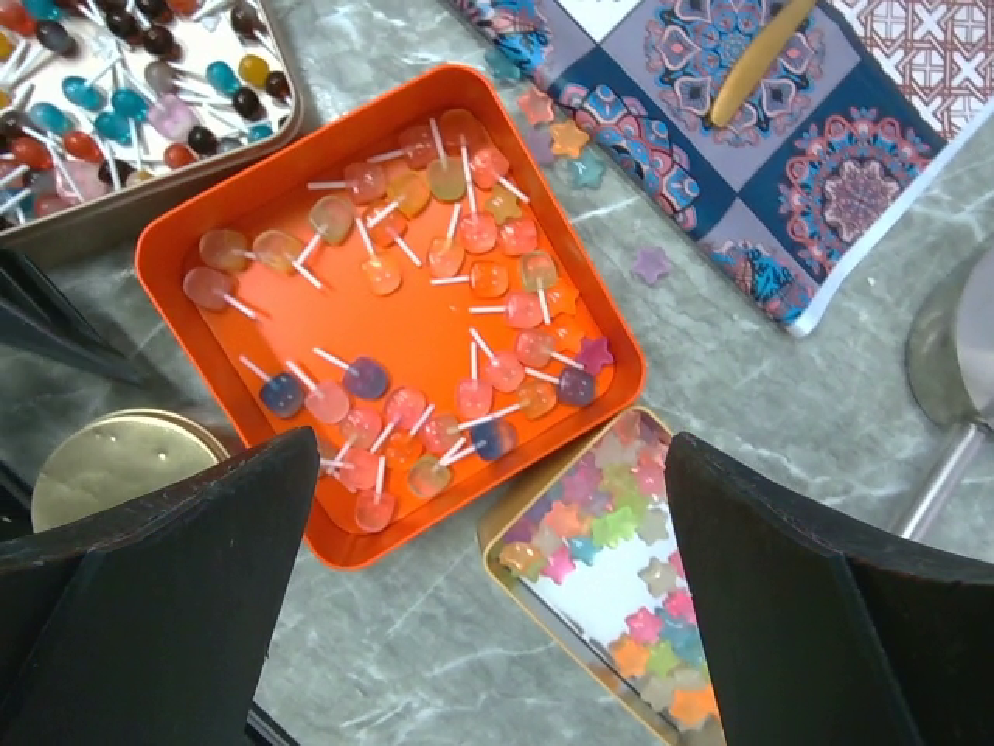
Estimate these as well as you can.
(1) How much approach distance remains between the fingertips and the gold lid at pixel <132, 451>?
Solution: ~58mm
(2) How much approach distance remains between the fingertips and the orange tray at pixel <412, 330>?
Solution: ~150mm
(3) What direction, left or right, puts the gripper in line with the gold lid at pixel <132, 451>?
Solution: Left
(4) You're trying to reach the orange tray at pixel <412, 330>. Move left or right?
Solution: Left
